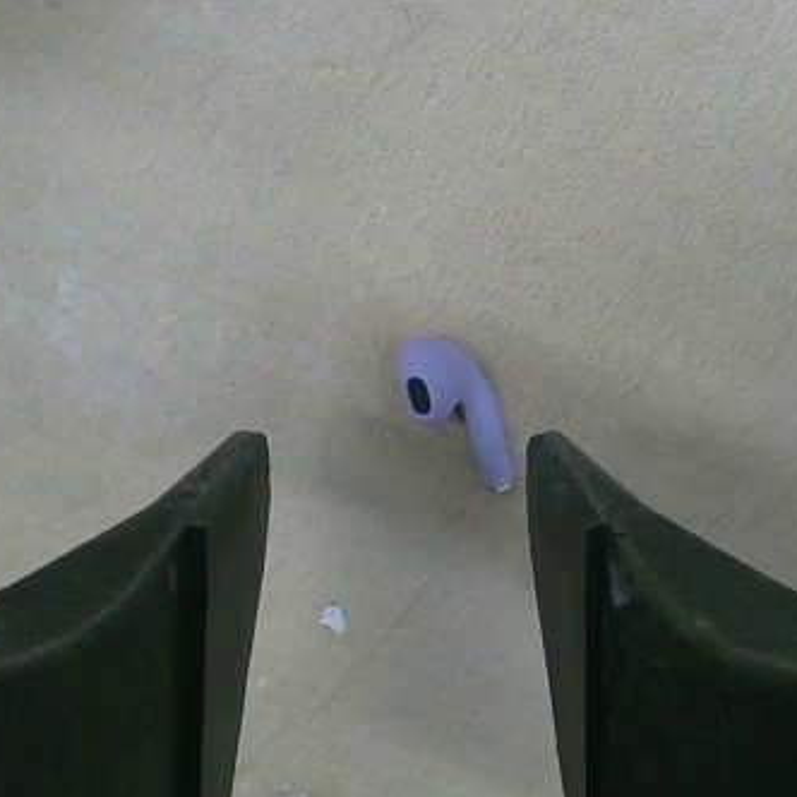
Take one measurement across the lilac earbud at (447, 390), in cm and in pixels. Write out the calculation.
True size ≈ 2.7 cm
Edge pixels: (401, 347), (510, 449)
Size in the image = sqrt((510 - 401)^2 + (449 - 347)^2) = 149 px
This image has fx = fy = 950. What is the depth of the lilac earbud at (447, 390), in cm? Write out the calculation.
Distance from the camera = focal length * true size / size in the image = 950 * 2.7 / 149 = 17.2 cm
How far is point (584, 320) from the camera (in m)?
0.166
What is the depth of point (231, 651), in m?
0.116
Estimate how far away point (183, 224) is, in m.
0.169
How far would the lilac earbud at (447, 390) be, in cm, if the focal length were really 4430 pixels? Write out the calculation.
Distance from the camera = focal length * true size / size in the image = 4430 * 2.7 / 149 = 80.3 cm
